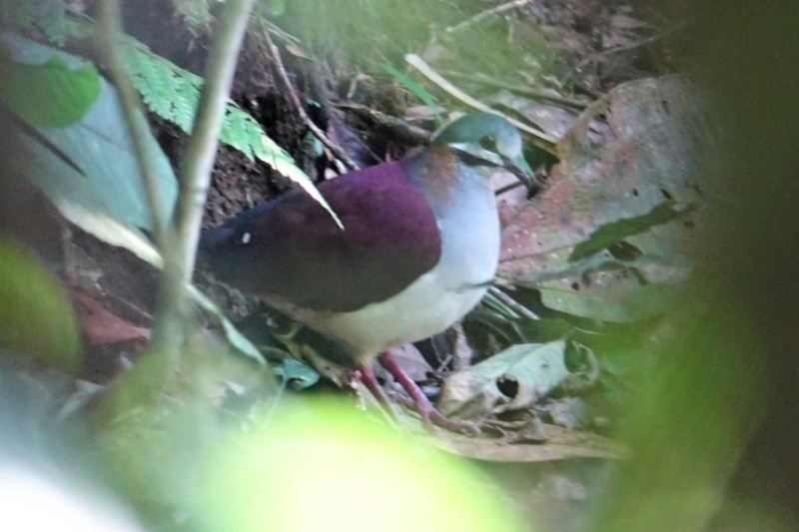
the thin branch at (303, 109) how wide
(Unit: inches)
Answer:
The thin branch at (303, 109): about 0.2 in.
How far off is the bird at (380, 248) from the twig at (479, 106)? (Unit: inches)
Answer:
4.6 in
